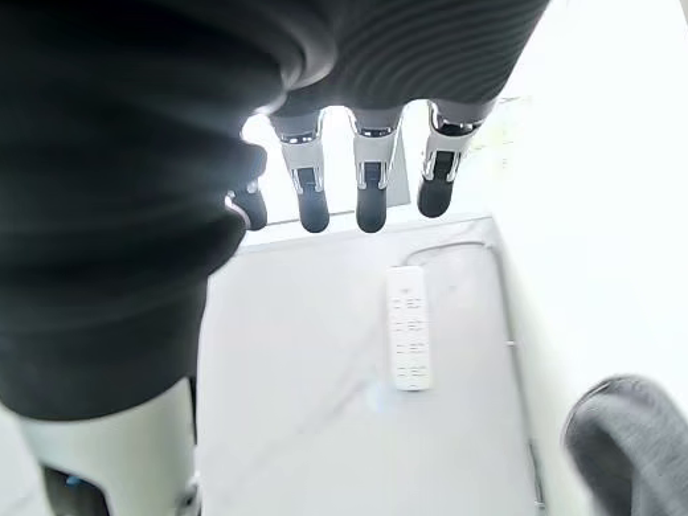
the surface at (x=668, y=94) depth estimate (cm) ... 25.6
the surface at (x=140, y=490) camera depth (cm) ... 7.2
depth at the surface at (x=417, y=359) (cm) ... 73.7
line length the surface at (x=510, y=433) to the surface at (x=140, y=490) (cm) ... 74.3
